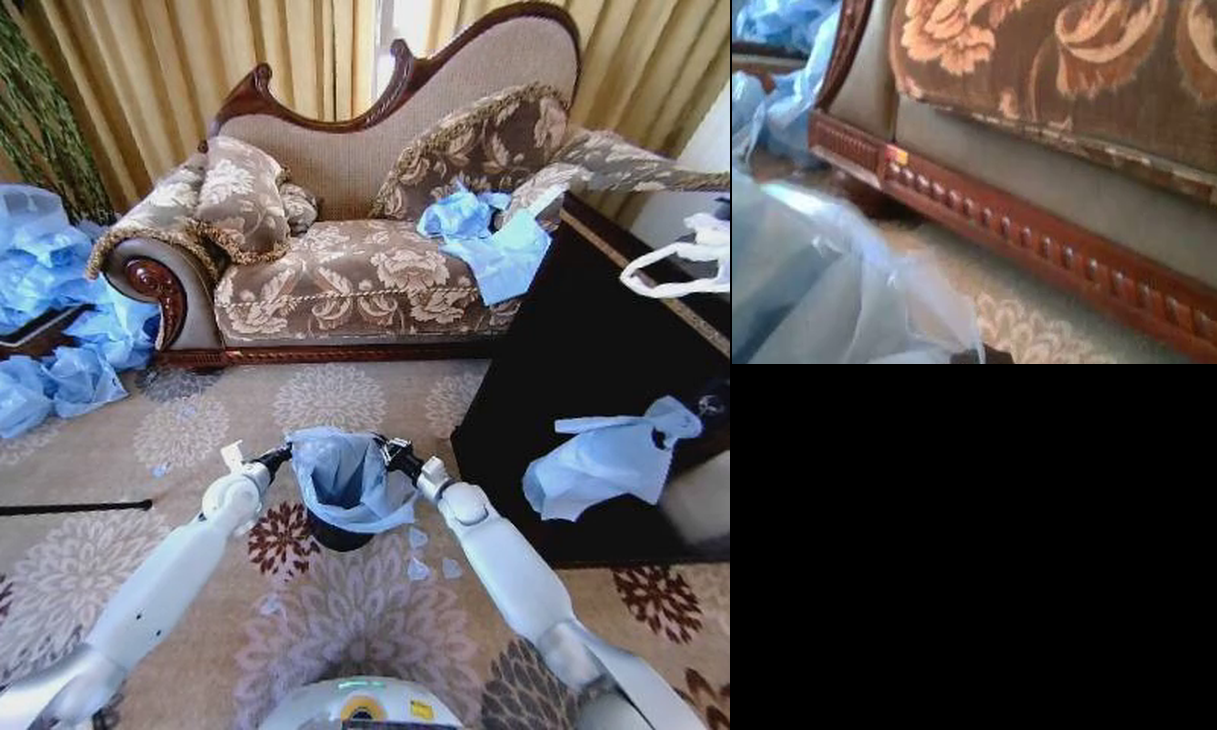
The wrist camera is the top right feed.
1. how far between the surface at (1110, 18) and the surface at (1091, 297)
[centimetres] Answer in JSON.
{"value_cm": 30.9}
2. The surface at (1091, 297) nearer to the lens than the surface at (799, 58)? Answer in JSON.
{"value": true}
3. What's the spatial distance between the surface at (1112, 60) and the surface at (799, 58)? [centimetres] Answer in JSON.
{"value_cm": 116.1}
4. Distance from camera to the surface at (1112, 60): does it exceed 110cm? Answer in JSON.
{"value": false}
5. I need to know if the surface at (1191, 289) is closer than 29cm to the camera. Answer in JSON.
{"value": false}
